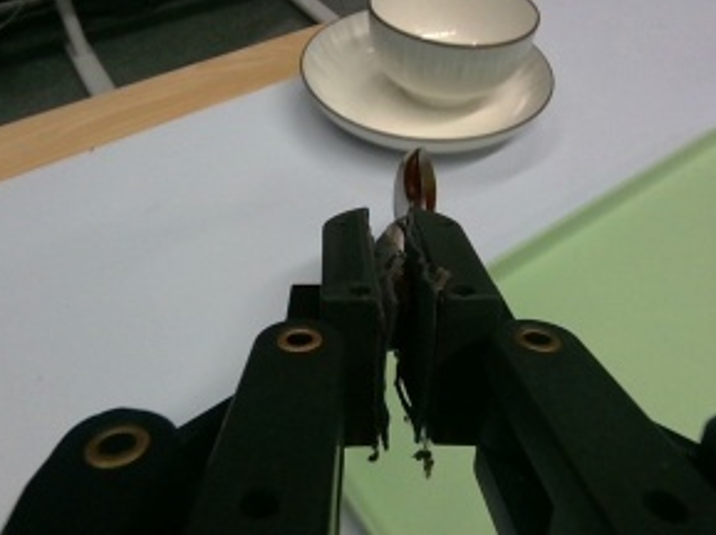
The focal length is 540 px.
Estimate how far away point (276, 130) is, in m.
0.389
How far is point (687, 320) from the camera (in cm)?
28.1
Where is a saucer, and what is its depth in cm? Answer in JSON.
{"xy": [370, 107], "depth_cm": 39.4}
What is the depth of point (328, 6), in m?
1.871
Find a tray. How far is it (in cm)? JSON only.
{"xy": [697, 273], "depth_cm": 30.3}
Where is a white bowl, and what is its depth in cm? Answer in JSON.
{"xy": [452, 21], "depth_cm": 40.5}
